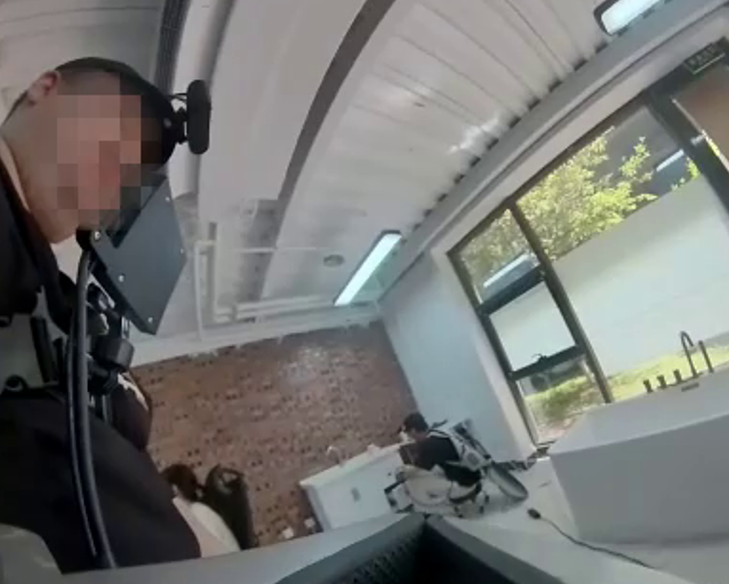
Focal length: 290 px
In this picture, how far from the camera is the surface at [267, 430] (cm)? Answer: 473.7
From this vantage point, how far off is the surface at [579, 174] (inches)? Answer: 145.2
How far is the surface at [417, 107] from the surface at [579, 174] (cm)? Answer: 266.7
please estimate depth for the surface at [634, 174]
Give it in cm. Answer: 298.7
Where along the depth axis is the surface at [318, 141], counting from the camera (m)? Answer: 3.056
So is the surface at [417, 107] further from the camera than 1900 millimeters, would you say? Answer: Yep.
